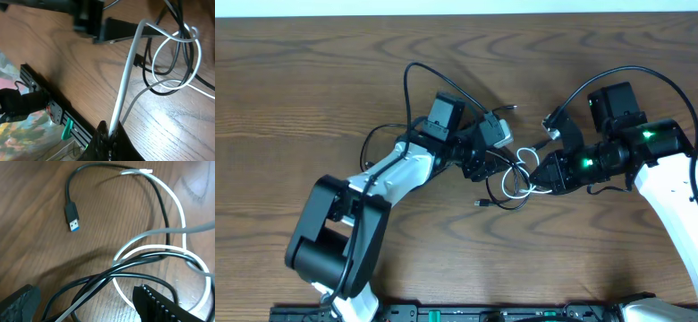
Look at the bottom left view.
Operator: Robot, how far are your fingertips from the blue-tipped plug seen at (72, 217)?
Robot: The blue-tipped plug seen at (72, 217) is 117 mm away.
